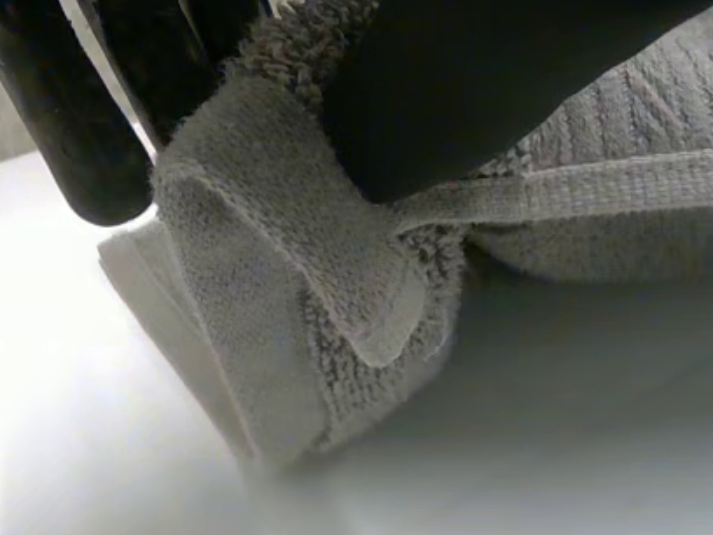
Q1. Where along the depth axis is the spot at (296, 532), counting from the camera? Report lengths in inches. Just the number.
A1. 7.9

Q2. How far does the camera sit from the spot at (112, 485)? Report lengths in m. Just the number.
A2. 0.229

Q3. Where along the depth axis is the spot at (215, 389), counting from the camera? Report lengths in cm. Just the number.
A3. 26.1

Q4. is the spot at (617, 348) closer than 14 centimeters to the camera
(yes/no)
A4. no

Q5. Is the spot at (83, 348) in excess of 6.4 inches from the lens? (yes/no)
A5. yes

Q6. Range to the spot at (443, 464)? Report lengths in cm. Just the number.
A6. 21.2

